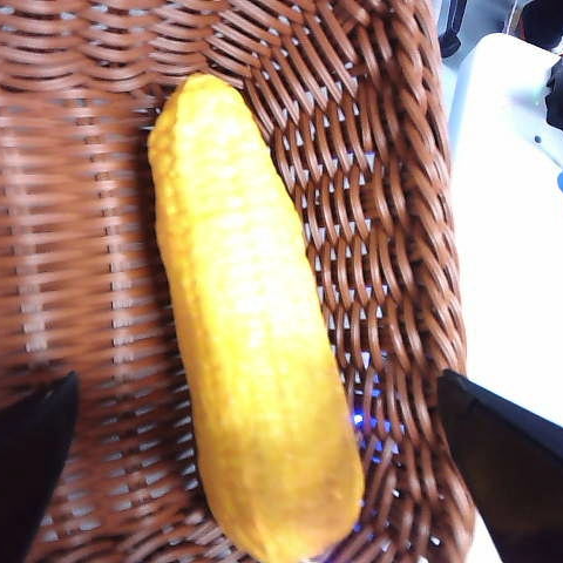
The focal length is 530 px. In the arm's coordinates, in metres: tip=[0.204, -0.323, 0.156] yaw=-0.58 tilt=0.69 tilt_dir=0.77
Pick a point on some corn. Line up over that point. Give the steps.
Corn: pixel (280, 469)
Going straight down, the gripper lands at: (255, 393)
Error right in the picture ≈ 0.007 m
Error up in the picture ≈ -0.018 m
Picture right, in the arm's axes = (cos(yaw), sin(yaw)) = (cos(-0.58), sin(-0.58)) = (0.836, -0.548)
Picture up, in the arm's axes = (-sin(yaw), cos(yaw)) = (0.548, 0.836)
Move = error right * picture right + error up * picture up = 0.007 * (0.836, -0.548) + (-0.018) * (0.548, 0.836) = (-0.004, -0.019) m
Goal = tip + move = (0.204, -0.323) + (-0.004, -0.019) = (0.200, -0.342) m
Distance to move = sqrt((-0.004)^2 + (-0.019)^2) = 0.019 m
Lined up already (within 0.02 m)? 0.019 < 0.02, so yes
